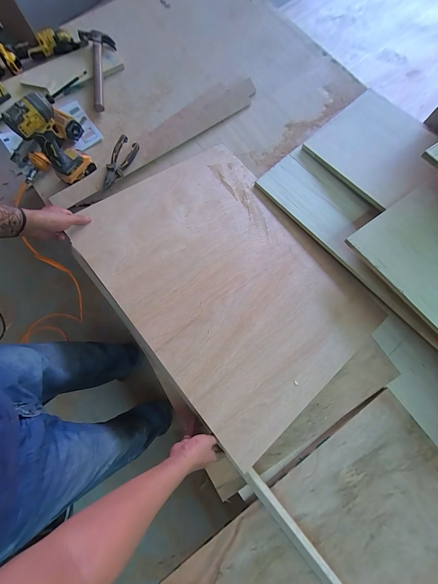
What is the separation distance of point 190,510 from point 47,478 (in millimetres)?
834

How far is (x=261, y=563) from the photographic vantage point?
550mm

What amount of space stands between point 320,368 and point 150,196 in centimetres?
67.7

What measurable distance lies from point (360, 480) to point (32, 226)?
0.99 meters

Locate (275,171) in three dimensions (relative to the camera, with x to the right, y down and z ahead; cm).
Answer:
(18.7, -40.0, 77.1)

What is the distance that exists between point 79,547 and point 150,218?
2.165 ft

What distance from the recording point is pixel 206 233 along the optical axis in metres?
0.69

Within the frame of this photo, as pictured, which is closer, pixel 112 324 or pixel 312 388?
pixel 312 388

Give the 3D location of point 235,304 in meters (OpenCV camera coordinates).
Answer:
(0.044, 0.034, 0.634)

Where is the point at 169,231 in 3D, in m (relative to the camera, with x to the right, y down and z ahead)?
(-0.143, -0.176, 0.672)

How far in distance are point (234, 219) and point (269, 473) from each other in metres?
0.71

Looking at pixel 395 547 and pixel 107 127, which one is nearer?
pixel 395 547

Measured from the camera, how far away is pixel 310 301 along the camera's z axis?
0.67m

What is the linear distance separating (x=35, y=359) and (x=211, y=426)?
1.459ft

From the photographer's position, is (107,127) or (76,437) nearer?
(76,437)

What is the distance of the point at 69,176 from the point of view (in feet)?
2.41

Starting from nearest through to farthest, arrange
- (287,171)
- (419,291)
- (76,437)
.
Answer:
(76,437) < (419,291) < (287,171)

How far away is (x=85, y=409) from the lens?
1.03 meters

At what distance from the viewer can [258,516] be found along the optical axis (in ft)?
1.86

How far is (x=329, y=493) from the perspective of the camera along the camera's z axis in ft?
1.91

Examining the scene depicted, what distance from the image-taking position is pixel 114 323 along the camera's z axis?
118.6 cm

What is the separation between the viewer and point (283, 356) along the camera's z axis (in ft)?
2.00

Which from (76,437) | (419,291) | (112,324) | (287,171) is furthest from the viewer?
(112,324)
